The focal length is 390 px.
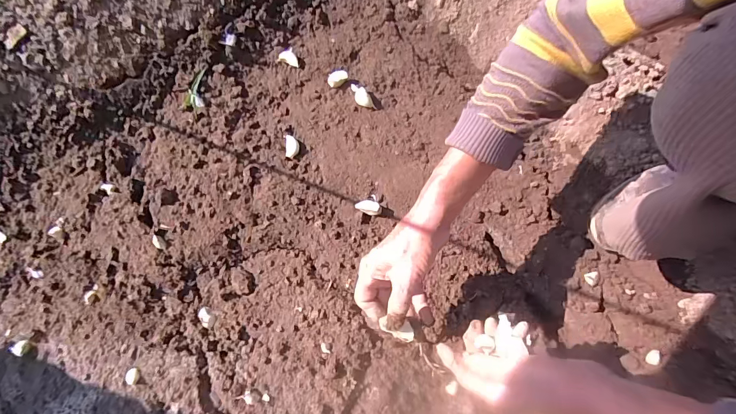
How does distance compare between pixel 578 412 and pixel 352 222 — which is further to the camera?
pixel 352 222

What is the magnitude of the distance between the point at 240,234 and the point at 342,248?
15.0 centimetres

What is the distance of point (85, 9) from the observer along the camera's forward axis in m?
0.542

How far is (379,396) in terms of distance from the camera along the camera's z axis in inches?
19.76

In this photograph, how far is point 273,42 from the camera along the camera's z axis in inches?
24.26

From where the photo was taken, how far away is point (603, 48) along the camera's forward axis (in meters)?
0.293

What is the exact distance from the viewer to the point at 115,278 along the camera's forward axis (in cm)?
55.4

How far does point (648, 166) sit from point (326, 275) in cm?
44.4

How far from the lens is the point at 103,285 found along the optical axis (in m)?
0.551

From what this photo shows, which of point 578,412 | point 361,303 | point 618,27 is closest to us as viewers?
point 618,27

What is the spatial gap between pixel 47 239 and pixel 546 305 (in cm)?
72.3

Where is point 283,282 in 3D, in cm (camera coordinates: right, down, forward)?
(-11.6, 10.4, 53.6)

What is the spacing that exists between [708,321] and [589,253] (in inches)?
5.92

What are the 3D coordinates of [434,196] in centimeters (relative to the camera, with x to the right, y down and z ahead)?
(6.4, -1.0, 37.1)

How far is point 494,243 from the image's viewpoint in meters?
0.566

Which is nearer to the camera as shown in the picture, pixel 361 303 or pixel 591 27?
pixel 591 27

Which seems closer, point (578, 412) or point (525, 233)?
point (578, 412)

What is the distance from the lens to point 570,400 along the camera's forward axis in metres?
0.304

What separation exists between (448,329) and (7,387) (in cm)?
59.7

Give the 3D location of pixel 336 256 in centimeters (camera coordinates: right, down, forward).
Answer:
(-4.3, 6.9, 54.3)

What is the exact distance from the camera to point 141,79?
22.76 inches

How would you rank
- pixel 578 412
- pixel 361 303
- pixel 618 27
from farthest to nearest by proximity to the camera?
pixel 361 303 → pixel 578 412 → pixel 618 27

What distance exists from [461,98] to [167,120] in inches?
17.49
